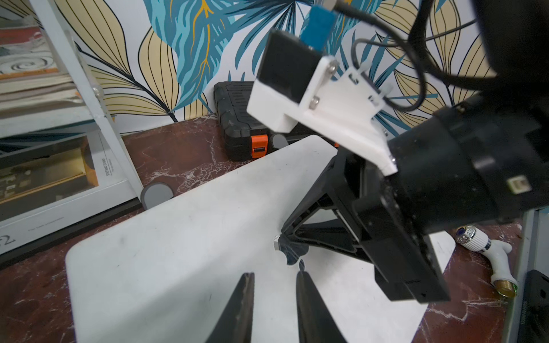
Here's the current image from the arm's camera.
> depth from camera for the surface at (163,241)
The surface at (163,241) sits about 16.5 cm away.
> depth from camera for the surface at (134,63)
The surface at (134,63) sits about 44.1 cm away.
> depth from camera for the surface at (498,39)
The surface at (498,39) sits about 6.7 cm away.
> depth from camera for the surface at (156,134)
The surface at (156,134) sits about 48.9 cm away.
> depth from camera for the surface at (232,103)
The surface at (232,103) sits about 48.0 cm away.
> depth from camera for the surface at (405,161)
The surface at (405,161) sits about 10.3 cm away.
